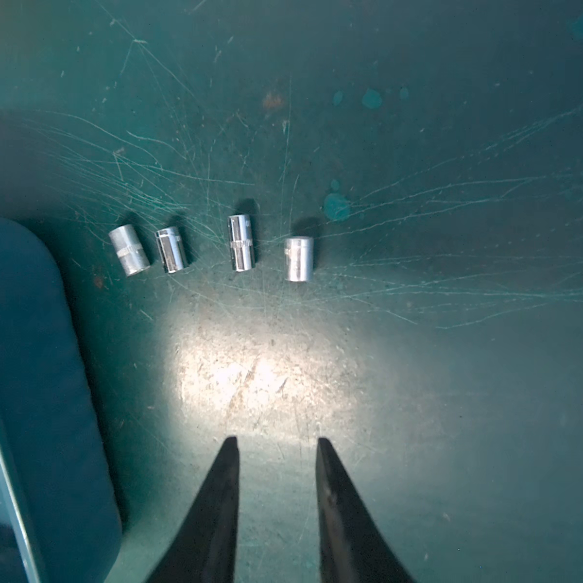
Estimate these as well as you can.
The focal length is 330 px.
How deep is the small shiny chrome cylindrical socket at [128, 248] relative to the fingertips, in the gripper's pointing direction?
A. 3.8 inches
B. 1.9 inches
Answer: A
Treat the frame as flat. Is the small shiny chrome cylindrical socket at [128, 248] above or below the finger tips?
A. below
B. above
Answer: B
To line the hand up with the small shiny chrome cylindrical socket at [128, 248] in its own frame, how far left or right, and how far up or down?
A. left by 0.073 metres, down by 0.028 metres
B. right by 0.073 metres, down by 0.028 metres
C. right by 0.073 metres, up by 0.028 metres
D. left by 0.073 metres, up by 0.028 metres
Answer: D
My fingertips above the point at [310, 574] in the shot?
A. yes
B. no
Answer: A
